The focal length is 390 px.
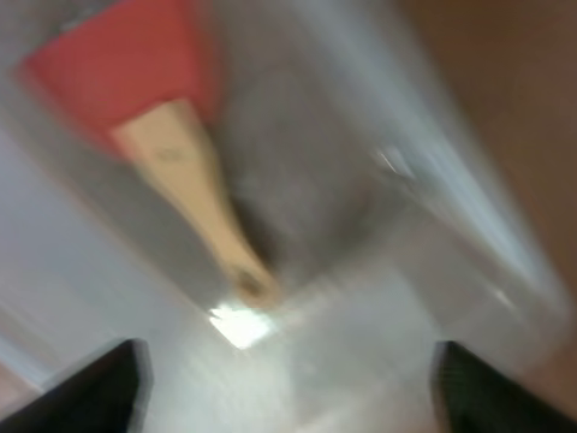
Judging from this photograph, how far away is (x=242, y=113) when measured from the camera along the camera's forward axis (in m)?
0.22

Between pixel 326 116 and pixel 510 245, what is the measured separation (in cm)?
14.4

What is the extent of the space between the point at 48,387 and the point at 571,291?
1.234 ft

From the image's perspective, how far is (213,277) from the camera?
255mm

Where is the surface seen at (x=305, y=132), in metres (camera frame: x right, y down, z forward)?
(0.010, -0.048, 0.223)

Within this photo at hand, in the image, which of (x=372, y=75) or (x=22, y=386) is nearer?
(x=372, y=75)

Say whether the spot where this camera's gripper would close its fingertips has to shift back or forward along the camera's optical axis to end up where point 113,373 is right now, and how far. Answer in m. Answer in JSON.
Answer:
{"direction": "back", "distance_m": 0.017}

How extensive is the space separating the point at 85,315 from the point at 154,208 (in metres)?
0.10

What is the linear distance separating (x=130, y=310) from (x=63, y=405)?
0.21 meters

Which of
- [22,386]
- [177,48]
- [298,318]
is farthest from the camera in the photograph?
[22,386]

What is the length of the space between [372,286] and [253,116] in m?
0.13

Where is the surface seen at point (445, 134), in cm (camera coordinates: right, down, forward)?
(9.0, -4.7, 22.3)

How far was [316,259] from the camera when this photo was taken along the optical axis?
0.25 metres

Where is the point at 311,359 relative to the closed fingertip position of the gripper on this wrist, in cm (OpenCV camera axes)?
(1.7, 6.7, 18.2)

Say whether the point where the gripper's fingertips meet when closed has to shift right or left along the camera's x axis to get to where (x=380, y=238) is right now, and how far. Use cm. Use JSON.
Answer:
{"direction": "right", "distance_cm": 5.8}

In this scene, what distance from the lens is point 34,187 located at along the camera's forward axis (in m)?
0.23

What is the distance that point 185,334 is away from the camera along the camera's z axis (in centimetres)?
27.0

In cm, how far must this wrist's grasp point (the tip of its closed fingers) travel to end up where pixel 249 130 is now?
15.4

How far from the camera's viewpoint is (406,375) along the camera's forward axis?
282 mm

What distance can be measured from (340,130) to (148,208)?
0.12 m

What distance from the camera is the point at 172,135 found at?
0.679 ft

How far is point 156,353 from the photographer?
10.86 inches

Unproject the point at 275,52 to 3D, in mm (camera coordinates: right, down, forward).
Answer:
(-7, -88, 209)

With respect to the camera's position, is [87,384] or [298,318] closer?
[87,384]

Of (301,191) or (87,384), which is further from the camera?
(301,191)

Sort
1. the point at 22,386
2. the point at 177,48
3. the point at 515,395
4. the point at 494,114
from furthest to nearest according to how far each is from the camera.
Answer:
1. the point at 22,386
2. the point at 494,114
3. the point at 177,48
4. the point at 515,395

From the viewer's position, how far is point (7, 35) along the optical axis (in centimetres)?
20.5
